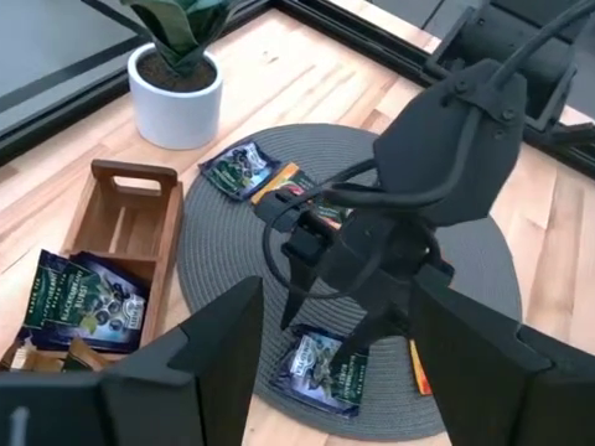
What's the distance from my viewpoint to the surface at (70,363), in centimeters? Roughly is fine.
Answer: about 25 centimeters
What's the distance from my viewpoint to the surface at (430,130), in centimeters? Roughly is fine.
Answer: about 19 centimeters
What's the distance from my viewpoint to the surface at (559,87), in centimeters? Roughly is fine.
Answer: about 23 centimeters
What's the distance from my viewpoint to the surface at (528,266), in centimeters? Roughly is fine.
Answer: about 46 centimeters
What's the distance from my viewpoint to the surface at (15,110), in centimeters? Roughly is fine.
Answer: about 151 centimeters
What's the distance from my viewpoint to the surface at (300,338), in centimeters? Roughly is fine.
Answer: about 34 centimeters
